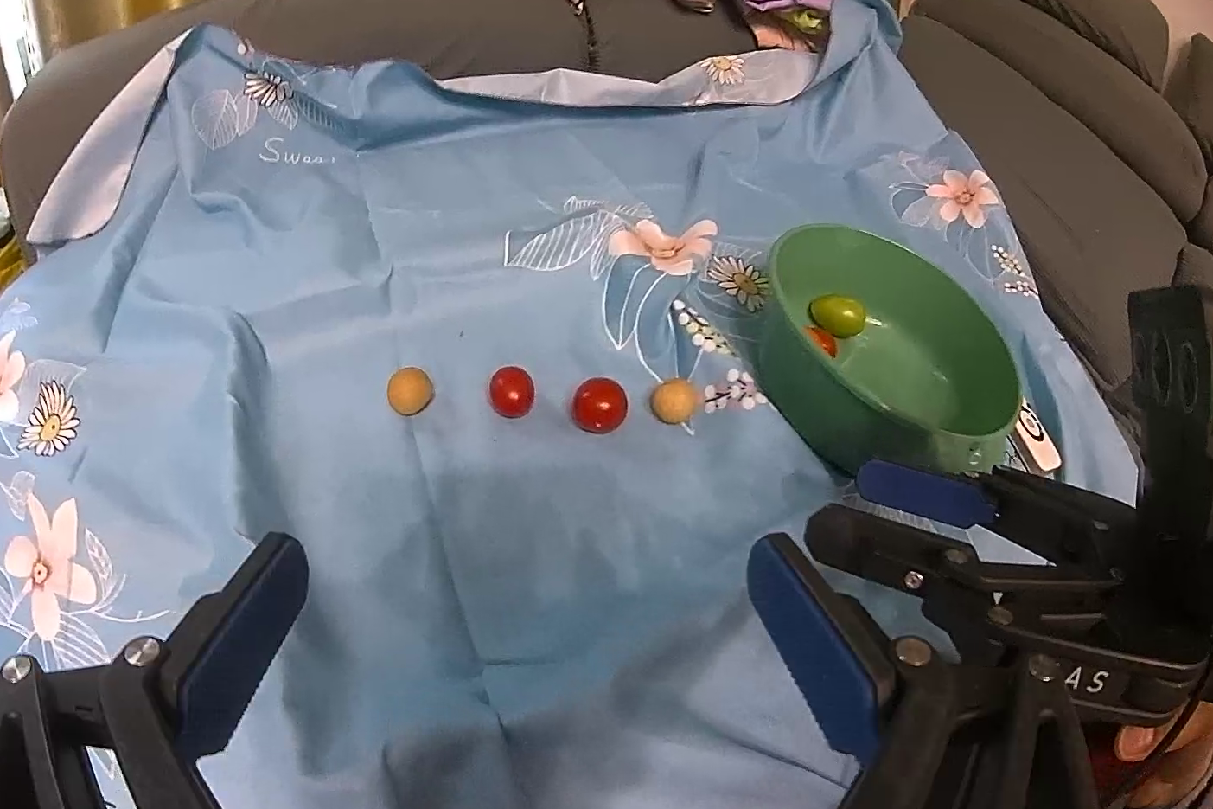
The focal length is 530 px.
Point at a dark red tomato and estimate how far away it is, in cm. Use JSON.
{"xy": [597, 405], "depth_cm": 28.8}
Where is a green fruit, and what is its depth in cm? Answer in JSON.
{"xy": [842, 316], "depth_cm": 35.7}
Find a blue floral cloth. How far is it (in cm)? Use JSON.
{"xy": [530, 717], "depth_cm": 17.0}
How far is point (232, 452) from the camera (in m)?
0.237
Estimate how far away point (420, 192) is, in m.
0.453
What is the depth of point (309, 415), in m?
0.292
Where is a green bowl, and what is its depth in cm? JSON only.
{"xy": [923, 389], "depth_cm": 32.9}
